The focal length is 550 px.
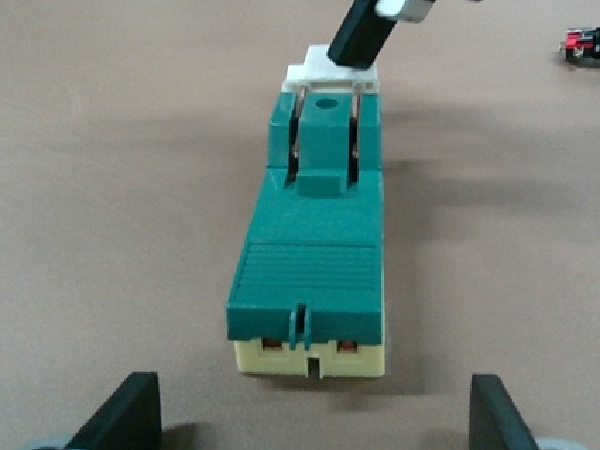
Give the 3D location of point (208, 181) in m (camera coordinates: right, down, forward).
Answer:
(-0.042, -0.020, 0.258)

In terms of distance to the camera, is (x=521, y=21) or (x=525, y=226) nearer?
(x=525, y=226)

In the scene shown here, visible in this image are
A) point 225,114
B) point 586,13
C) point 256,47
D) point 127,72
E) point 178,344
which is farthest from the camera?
point 586,13

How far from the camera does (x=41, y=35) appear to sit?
437mm

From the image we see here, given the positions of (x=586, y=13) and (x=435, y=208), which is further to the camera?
(x=586, y=13)

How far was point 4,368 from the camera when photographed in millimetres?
180

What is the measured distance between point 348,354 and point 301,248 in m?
0.034

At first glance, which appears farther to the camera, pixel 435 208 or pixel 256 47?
pixel 256 47

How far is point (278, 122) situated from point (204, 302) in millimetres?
69

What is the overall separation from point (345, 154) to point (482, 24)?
28.5 centimetres

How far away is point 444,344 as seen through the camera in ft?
0.566

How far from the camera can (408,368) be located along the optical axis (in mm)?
167

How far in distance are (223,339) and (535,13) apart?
39.4 cm

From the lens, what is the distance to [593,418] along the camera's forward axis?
14.8cm

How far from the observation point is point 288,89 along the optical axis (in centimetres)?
22.2

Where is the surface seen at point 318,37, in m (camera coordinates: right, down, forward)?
(0.014, -0.141, 0.406)

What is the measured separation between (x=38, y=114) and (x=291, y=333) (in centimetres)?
24.7

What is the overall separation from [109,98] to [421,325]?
246mm

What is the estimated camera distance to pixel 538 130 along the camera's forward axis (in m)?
0.278

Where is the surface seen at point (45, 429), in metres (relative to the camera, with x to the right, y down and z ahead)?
(-0.071, 0.057, 0.161)

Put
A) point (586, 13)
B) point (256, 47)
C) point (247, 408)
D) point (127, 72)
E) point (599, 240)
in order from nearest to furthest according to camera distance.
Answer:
point (247, 408) < point (599, 240) < point (127, 72) < point (256, 47) < point (586, 13)

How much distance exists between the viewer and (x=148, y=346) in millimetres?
182

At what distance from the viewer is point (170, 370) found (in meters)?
0.174
